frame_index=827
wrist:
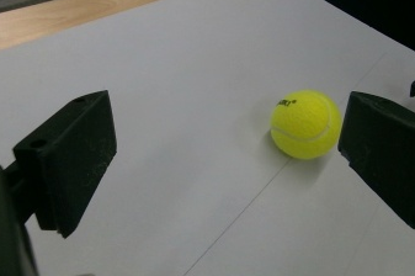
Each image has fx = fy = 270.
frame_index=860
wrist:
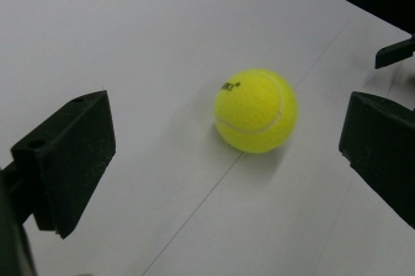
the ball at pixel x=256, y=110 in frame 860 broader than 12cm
No
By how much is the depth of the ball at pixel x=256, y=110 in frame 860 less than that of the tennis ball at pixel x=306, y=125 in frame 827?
4.8cm
